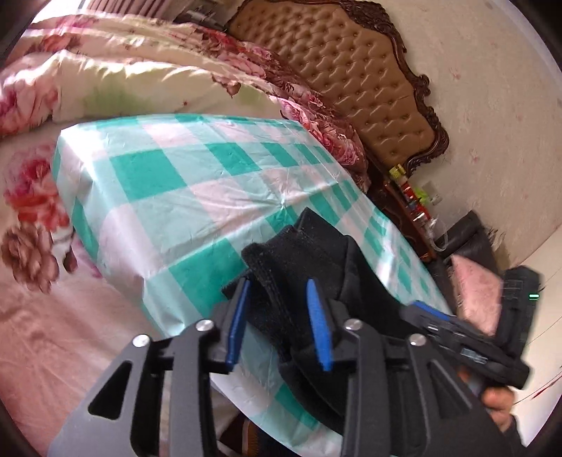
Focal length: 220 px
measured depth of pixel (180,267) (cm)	13
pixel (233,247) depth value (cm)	17
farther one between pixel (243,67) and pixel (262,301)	pixel (243,67)
